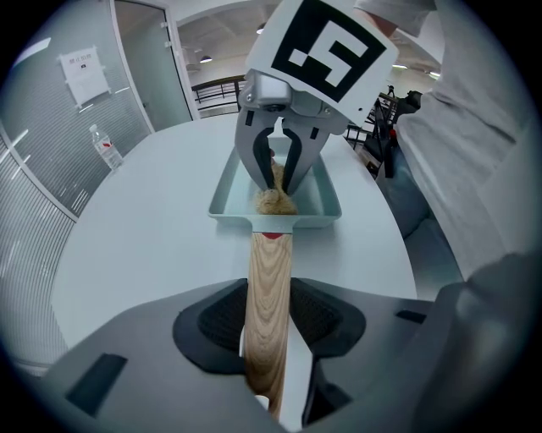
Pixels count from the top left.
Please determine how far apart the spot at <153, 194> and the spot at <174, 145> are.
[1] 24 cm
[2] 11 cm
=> [1]
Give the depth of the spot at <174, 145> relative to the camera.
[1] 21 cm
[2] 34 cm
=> [2]
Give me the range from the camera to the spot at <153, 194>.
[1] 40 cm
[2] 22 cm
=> [2]
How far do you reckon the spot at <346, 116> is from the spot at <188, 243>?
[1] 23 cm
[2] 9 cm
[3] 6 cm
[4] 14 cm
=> [1]
